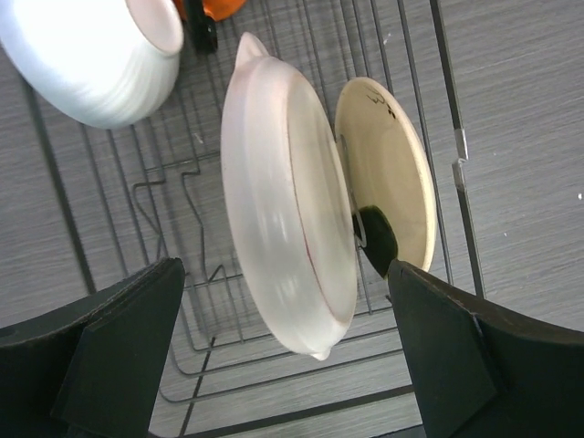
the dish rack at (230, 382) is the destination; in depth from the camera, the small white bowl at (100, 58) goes farther
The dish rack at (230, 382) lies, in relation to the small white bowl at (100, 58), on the right side of it in the image.
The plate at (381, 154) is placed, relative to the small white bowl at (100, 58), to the right in this shot.
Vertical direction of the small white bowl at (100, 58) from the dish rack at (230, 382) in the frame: up
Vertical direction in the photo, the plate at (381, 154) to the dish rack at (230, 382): down.
